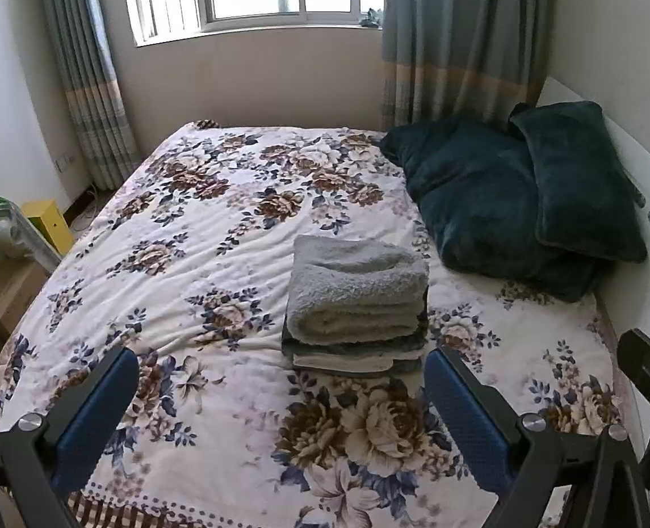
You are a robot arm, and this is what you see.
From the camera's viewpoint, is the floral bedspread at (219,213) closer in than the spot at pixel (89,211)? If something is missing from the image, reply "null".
yes
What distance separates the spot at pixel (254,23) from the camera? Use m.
It's about 1.52 m away.
